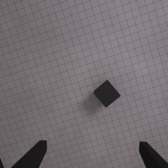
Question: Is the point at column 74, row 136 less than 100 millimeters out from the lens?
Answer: No

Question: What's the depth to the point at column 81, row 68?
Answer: The camera is 211 millimeters from the point at column 81, row 68.

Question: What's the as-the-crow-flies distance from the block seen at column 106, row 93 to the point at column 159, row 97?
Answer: It comes to 96 millimeters.

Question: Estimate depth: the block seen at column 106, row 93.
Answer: Roughly 181 millimeters from the viewpoint.

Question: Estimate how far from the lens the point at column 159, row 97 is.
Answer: It's roughly 199 millimeters from the lens.

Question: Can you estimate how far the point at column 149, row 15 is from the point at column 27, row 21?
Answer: My estimate is 198 millimeters.

